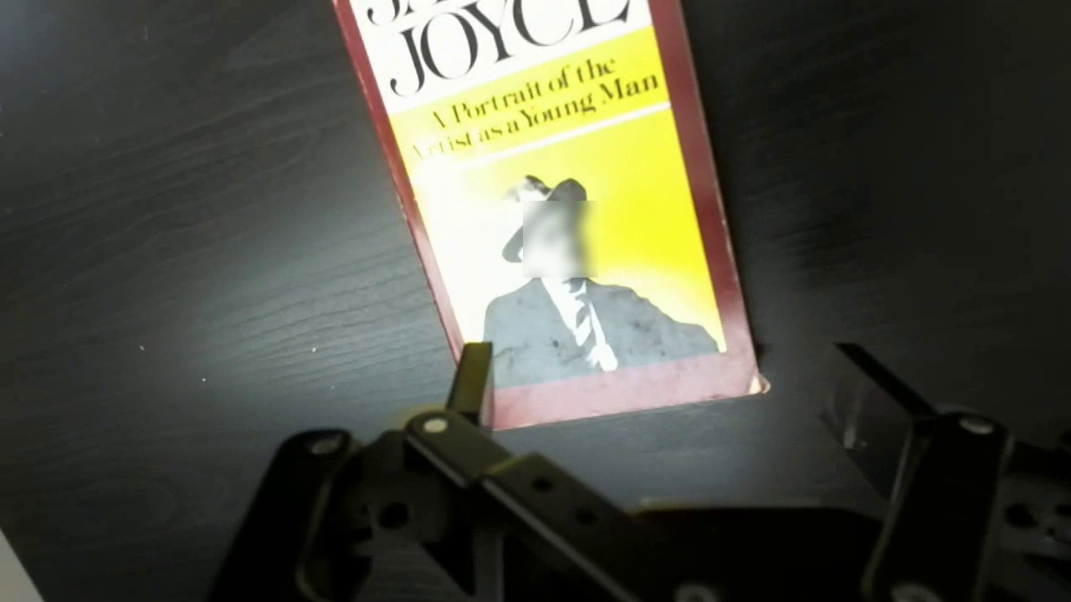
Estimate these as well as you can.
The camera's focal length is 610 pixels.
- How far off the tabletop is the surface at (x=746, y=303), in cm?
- ~0.0cm
